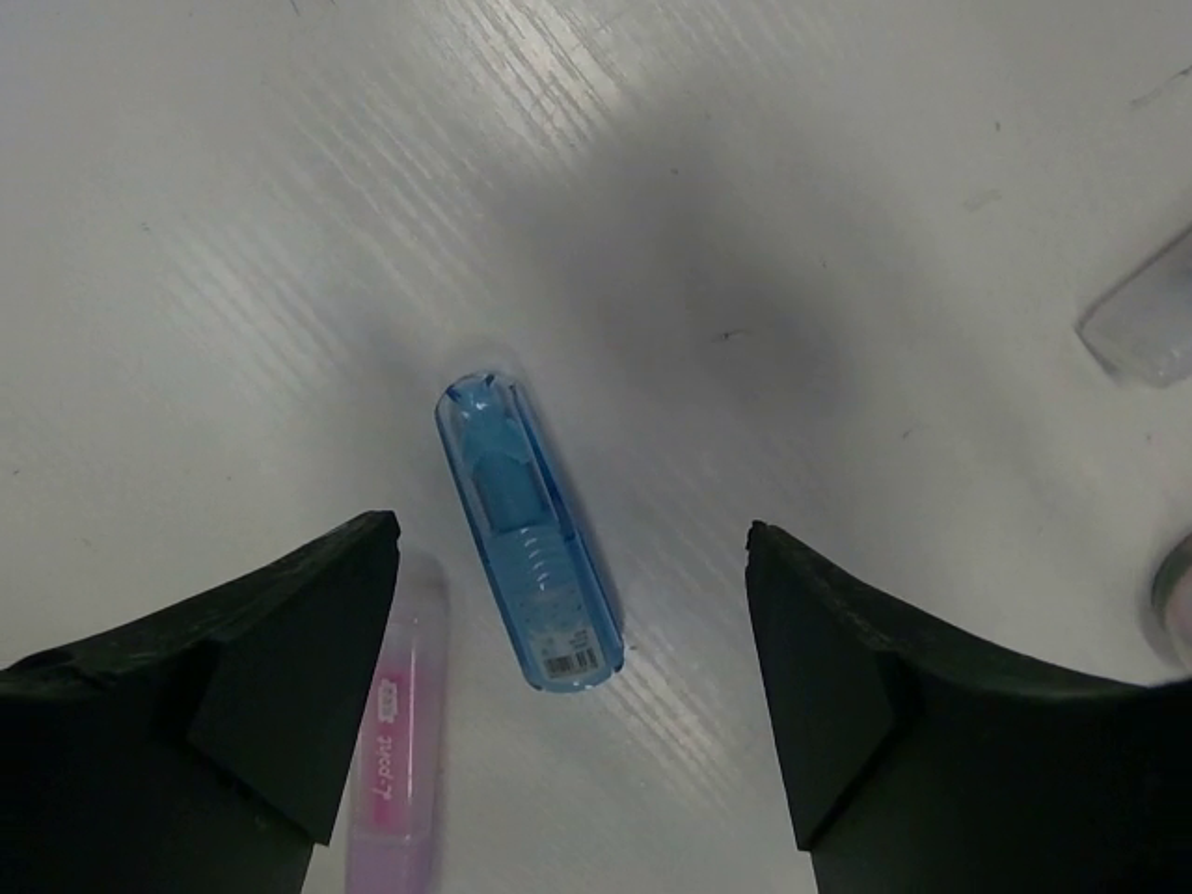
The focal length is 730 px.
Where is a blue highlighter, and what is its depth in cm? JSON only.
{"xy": [544, 578], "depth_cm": 17.5}
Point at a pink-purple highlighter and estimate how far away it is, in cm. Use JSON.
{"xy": [392, 837], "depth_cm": 20.3}
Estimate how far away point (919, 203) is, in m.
0.157
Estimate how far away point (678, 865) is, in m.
0.224
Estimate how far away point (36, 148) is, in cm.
15.6
